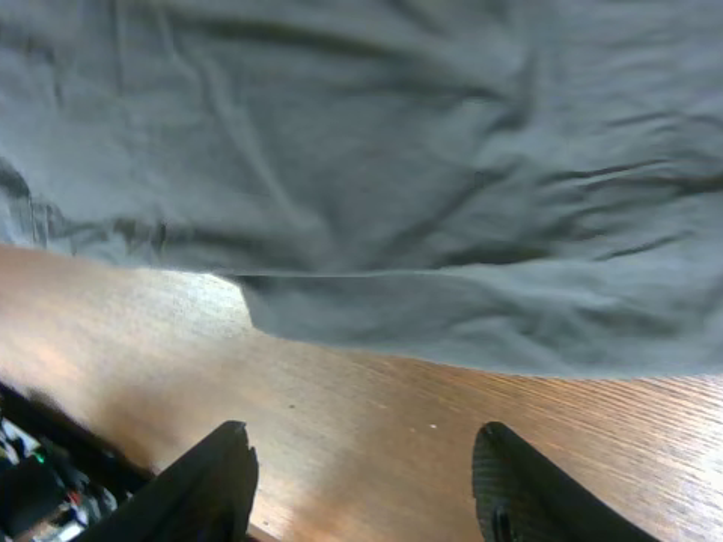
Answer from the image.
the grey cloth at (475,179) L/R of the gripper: right
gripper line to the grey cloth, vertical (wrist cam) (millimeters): up: 27
